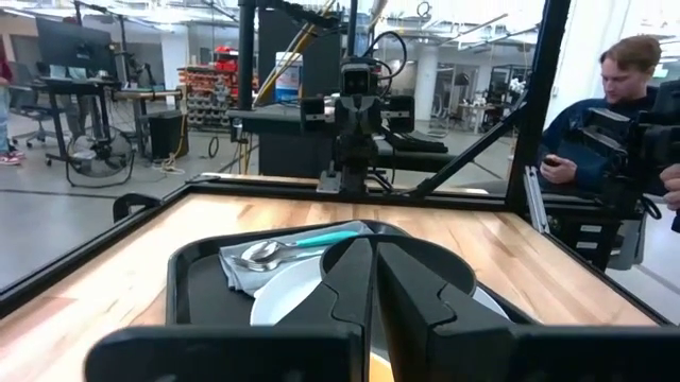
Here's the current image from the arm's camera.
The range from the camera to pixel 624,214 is 73.1 centimeters.
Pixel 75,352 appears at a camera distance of 31.4 centimeters.
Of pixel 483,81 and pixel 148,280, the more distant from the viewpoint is pixel 483,81.
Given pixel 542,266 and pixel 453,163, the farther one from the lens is pixel 453,163.
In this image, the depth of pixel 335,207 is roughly 71.7 centimeters.
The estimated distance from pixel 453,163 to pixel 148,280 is 58.7 centimeters.
